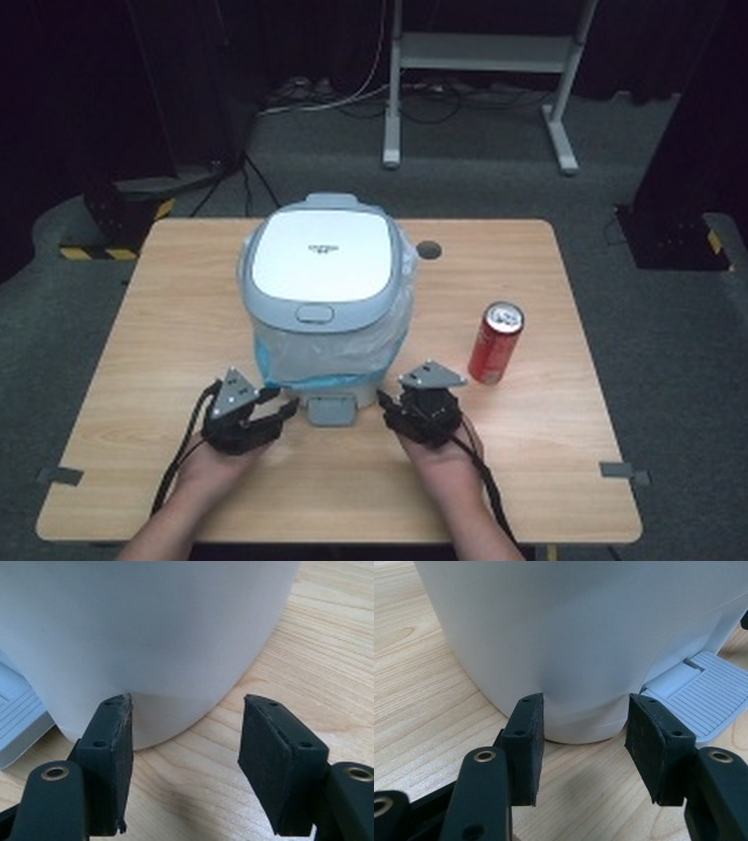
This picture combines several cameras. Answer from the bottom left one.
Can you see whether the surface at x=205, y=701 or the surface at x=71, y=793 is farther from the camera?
The surface at x=205, y=701
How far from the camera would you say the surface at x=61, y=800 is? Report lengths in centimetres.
Approx. 5.8 cm
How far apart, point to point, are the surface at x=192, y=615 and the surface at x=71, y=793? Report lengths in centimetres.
Approx. 7.1 cm
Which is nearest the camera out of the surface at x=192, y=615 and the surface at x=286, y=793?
The surface at x=286, y=793
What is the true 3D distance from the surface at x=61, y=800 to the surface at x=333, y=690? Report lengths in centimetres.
Approx. 15.1 cm
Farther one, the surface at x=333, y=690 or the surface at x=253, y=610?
The surface at x=333, y=690
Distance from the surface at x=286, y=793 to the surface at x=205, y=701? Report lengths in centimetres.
Approx. 7.7 cm
